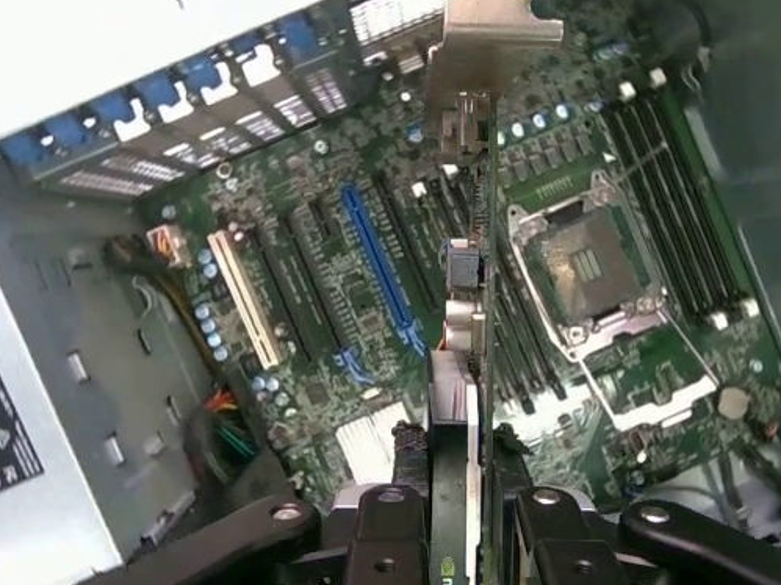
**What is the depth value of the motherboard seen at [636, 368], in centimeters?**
37.8 centimeters

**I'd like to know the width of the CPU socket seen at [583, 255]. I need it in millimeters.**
78 millimeters

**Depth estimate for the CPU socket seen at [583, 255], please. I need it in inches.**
14.8 inches

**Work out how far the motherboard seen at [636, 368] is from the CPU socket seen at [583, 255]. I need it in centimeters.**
7.7 centimeters

